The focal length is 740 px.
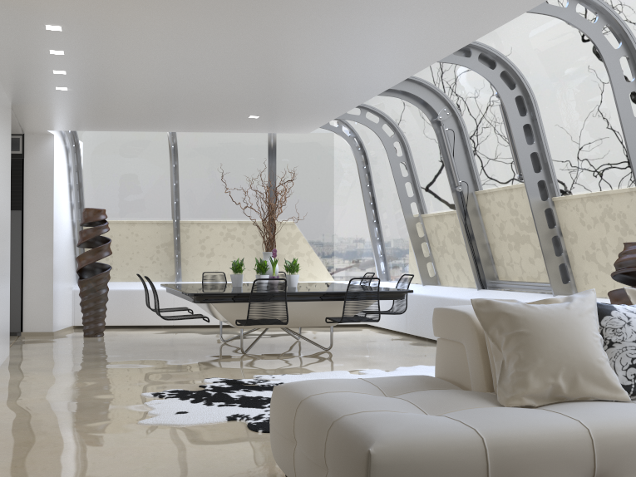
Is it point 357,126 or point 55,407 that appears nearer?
point 55,407

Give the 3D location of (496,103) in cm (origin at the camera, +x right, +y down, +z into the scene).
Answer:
(195, -148, 806)

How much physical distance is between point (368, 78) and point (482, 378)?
14.6ft

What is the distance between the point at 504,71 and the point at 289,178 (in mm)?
5057

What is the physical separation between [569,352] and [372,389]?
95 centimetres

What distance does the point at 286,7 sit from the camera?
17.4 feet

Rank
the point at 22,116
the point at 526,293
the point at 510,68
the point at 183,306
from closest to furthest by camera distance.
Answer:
the point at 510,68, the point at 526,293, the point at 22,116, the point at 183,306

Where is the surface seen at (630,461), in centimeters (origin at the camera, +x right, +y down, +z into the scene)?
(120, 86, 281)

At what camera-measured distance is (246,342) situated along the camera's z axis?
9717 millimetres

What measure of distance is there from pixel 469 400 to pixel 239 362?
490 centimetres

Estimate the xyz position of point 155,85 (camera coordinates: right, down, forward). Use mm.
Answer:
(-1682, -1583, 7651)

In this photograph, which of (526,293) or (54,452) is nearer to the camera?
(54,452)

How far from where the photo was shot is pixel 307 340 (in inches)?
354

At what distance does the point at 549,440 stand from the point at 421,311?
7.24m

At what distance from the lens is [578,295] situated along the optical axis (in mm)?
3483

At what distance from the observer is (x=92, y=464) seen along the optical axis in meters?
3.96

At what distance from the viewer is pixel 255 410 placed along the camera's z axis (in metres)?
5.30

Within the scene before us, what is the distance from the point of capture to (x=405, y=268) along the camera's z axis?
38.3 feet

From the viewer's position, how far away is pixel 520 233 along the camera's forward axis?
27.0ft

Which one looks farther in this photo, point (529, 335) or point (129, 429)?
point (129, 429)

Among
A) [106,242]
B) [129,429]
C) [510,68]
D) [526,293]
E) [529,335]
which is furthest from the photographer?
[106,242]

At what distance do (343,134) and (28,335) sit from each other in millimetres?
5487

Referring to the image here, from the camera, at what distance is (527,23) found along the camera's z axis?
660 cm
